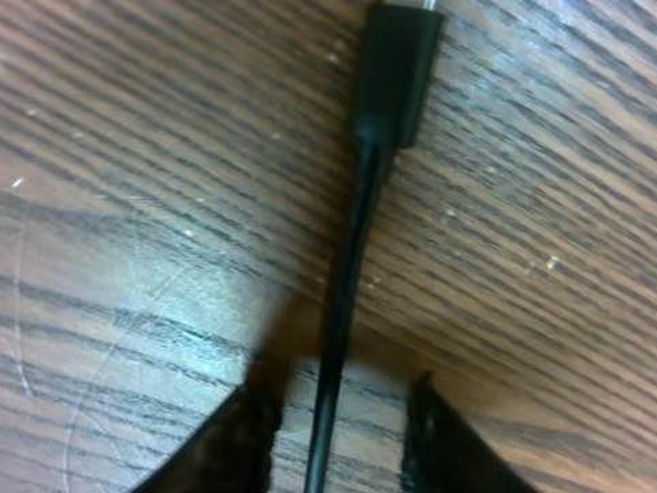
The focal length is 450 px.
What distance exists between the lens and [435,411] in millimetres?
79

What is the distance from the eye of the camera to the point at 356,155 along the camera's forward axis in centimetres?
7.8

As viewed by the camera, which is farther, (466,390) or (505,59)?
(466,390)

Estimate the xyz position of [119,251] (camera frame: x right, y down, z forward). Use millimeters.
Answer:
(-41, 1, 88)

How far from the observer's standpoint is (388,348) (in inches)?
3.58

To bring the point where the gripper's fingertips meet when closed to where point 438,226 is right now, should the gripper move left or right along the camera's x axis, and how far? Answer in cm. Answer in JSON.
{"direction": "right", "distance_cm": 1.7}

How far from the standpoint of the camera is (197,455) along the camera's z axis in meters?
0.06

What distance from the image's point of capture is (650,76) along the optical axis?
0.07 metres

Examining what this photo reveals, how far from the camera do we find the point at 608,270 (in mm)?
82

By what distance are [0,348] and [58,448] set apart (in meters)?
0.03

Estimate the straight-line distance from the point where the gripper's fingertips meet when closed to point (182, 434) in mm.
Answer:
39

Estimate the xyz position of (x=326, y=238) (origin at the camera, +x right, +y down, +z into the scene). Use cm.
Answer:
(0.0, -0.1, 8.4)

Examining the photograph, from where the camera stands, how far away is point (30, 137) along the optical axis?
82 millimetres

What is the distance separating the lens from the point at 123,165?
0.269ft

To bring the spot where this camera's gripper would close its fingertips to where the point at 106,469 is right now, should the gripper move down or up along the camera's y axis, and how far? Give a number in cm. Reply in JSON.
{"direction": "down", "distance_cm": 2.0}

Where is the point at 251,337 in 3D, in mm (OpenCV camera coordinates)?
(-16, 19, 93)

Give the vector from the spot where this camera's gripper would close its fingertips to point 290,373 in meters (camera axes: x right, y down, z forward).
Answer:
(-0.011, -0.007, 0.000)

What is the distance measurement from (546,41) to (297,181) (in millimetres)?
47

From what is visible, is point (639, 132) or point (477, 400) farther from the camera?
point (477, 400)

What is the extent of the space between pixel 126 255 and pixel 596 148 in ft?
0.29

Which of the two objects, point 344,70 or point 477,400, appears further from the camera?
point 477,400

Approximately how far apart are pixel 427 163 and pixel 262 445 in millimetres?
61

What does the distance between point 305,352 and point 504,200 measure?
1.95 inches

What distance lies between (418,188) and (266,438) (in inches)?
2.30

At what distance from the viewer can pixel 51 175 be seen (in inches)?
3.31
